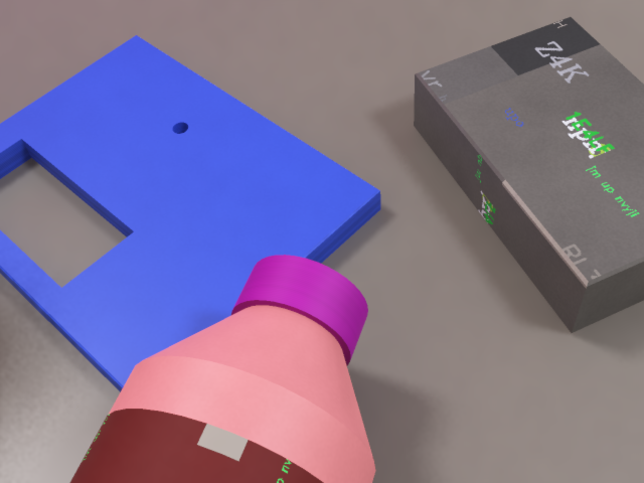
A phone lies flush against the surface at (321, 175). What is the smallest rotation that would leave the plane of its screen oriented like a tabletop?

0 deg

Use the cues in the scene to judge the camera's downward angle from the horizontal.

52 deg

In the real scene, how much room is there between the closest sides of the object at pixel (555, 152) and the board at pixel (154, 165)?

2.5 cm

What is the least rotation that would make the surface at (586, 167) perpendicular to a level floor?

90 deg

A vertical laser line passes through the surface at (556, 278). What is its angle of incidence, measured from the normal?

90 deg

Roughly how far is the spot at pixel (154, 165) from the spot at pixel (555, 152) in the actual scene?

12.1 cm

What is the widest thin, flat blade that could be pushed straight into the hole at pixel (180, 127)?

0.5 cm

